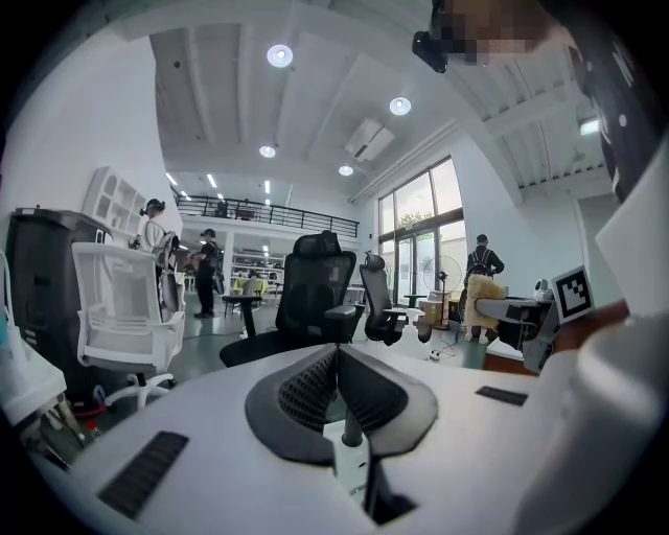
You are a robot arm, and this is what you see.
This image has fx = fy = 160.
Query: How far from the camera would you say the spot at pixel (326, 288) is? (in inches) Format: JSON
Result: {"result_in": 39.0}
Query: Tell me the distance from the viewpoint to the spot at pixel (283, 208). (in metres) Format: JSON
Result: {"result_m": 5.724}
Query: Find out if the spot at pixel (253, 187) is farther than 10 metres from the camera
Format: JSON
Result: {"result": false}
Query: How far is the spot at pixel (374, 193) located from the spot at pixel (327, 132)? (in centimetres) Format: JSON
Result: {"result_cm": 293.9}
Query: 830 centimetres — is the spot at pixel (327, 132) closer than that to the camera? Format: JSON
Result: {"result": true}
